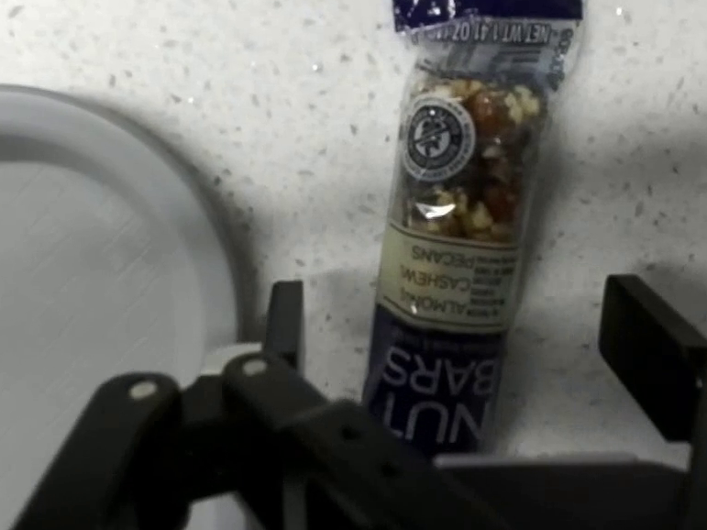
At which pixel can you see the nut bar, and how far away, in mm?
(x=458, y=207), 159 mm

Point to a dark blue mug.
I don't see the dark blue mug anywhere in the frame.

